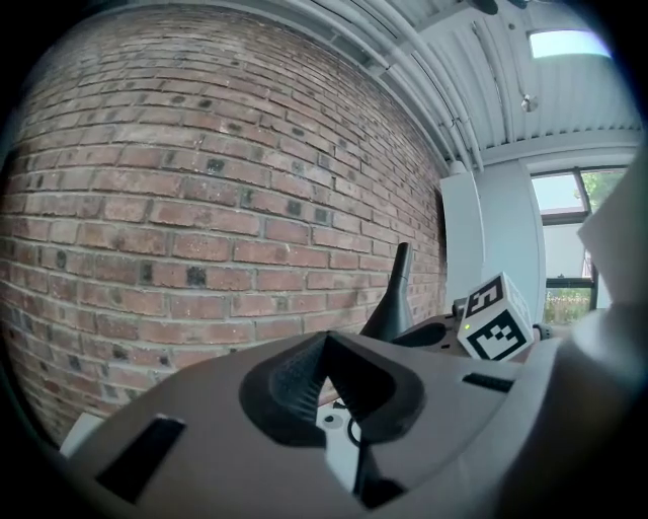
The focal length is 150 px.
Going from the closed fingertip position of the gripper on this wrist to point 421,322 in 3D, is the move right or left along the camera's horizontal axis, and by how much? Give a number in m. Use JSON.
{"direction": "right", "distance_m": 0.161}

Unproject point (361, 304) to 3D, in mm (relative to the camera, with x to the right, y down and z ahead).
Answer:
(124, 153, 502)

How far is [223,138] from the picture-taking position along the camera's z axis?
0.257 m

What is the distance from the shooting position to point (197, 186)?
23.9 cm

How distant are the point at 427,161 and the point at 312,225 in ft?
4.591

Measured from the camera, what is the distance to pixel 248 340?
0.293 meters

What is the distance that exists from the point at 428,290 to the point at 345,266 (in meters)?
0.779

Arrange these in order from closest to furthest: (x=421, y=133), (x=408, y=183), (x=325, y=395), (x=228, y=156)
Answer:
(x=228, y=156), (x=325, y=395), (x=408, y=183), (x=421, y=133)

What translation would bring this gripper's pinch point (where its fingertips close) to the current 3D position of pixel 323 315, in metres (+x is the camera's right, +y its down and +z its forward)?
(-0.013, 0.102, 0.298)

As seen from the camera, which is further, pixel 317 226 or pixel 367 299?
pixel 367 299

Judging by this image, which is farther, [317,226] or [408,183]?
[408,183]

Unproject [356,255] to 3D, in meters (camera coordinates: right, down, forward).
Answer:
(0.102, -0.013, 0.490)

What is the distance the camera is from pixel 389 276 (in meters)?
0.600

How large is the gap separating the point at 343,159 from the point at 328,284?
0.418 metres

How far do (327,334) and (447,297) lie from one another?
1268 mm

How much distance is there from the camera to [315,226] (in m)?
0.403

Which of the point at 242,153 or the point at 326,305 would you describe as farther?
the point at 326,305

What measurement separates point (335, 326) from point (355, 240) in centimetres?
27.6

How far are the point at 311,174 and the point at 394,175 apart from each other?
499 millimetres

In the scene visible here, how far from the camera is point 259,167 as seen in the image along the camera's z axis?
1.025 feet

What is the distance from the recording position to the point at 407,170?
2.516 feet

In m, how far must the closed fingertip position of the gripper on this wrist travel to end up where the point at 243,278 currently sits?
0.259

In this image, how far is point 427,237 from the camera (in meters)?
0.893

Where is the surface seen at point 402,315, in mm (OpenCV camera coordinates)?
(171, 125, 309)

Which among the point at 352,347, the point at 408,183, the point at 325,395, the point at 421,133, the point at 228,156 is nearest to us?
the point at 352,347

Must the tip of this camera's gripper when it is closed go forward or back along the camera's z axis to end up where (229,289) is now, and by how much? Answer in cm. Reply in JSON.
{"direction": "forward", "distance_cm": 16.9}

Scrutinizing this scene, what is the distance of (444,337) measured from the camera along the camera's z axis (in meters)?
0.166
